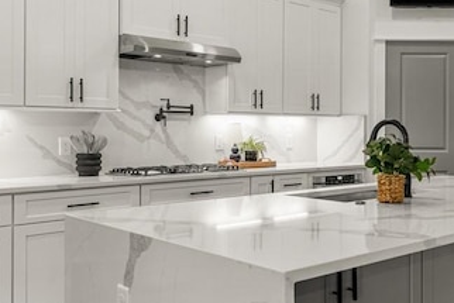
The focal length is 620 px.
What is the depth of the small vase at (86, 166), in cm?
395.5
